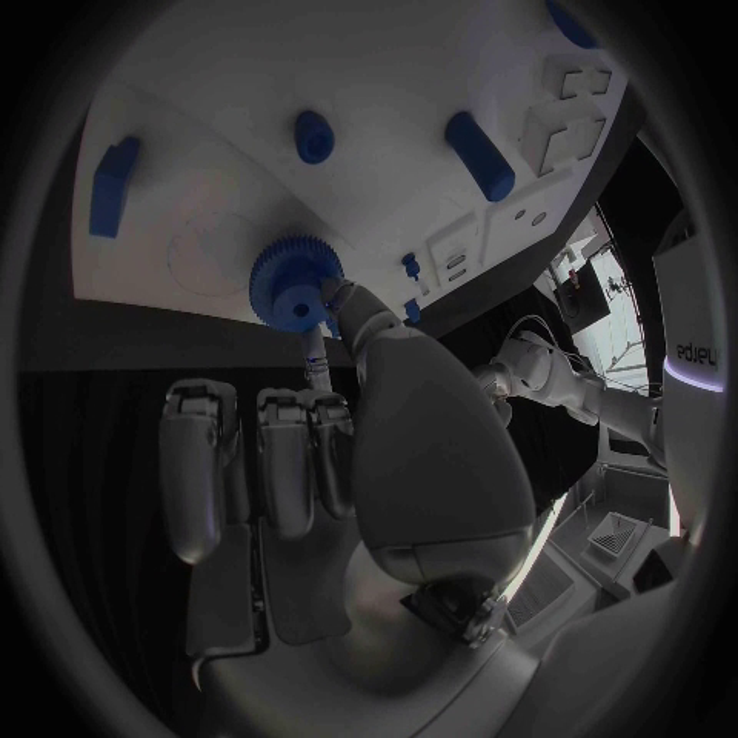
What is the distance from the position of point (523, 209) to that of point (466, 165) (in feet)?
0.506

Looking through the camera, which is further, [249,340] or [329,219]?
[249,340]

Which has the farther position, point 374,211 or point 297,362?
point 297,362

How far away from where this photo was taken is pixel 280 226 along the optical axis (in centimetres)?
10.4

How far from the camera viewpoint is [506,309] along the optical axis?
3.744 ft

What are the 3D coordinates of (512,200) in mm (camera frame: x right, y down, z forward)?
(140, -127, 140)

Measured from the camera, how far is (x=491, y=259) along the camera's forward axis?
24.0cm

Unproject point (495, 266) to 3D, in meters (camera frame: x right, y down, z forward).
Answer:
(0.223, -0.138, 0.292)

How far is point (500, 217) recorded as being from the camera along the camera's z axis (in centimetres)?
15.6

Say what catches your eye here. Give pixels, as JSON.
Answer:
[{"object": "board", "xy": [216, 93]}]

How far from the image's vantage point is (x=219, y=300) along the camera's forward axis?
0.424ft

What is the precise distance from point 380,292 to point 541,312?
1.575 meters

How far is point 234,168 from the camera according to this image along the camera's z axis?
63 millimetres

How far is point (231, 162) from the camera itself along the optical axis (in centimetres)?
6.0

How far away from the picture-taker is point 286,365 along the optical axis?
0.321 metres

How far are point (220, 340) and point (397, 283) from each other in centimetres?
19.8

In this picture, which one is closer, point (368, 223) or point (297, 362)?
point (368, 223)

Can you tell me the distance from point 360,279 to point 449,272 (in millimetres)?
119
